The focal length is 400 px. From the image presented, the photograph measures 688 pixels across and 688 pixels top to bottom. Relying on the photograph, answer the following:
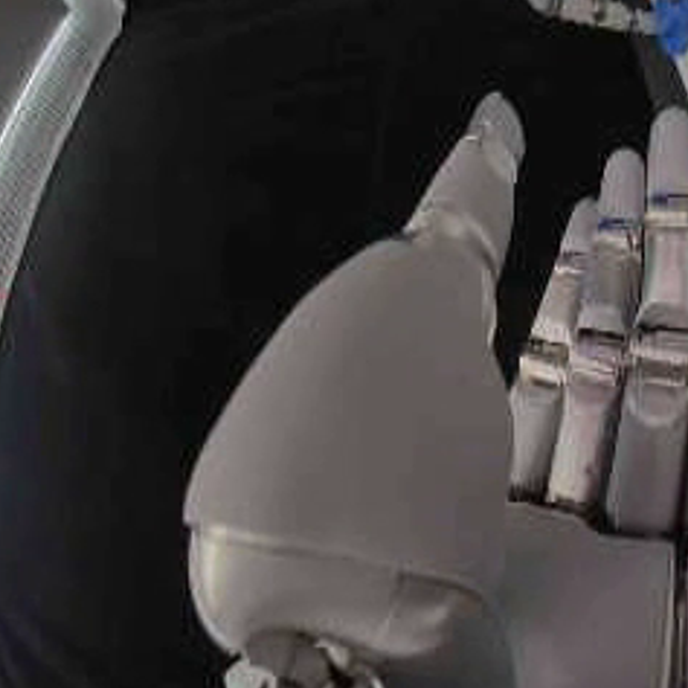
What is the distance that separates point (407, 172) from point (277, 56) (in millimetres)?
566

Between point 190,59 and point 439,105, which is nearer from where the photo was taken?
point 439,105

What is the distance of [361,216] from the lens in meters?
0.780

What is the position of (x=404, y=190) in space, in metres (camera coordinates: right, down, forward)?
(0.115, -0.244, 0.748)

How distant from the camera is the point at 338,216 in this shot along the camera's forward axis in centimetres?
79.9

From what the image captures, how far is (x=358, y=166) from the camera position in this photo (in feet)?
2.673

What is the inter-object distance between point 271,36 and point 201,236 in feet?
1.831

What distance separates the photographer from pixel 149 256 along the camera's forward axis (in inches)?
37.35

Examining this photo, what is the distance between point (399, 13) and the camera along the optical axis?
2.991ft

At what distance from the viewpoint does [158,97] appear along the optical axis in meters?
1.136

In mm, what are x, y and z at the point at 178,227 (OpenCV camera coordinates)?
(-419, -213, 941)

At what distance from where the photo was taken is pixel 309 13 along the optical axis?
103.7cm

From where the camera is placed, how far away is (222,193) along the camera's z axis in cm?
92.6

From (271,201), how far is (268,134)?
17.1 centimetres

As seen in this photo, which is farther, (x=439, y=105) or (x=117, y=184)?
(x=117, y=184)

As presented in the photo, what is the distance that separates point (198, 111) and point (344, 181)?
21.69 inches

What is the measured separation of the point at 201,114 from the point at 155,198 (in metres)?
0.233

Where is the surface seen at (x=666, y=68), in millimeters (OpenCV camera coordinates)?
(295, -209, 242)

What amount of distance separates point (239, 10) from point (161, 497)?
1.196 m

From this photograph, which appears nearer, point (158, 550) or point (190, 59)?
point (158, 550)

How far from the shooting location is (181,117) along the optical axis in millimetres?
1067
